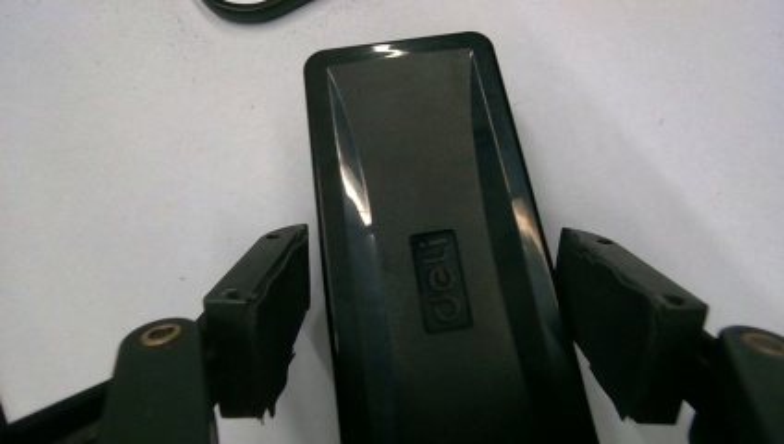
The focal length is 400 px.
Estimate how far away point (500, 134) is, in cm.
9.5
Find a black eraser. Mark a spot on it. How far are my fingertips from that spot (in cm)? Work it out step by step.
Where the fingertips would meet: pixel (423, 245), depth ≈ 11.2 cm
Black eraser: pixel (435, 250), depth ≈ 8.7 cm
Ahead = object depth - fingertip depth = 8.7 - 11.2 = -2.5 cm
Right of the fingertips ≈ 0.1 cm
Down from the fingertips ≈ 0.0 cm
Straight-line distance = √(ahead² + right² + down²) = √((-2.5)² + 0.1² + 0.0²) = 2.5 cm
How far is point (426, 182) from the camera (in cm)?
9.2
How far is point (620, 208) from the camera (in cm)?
11.8
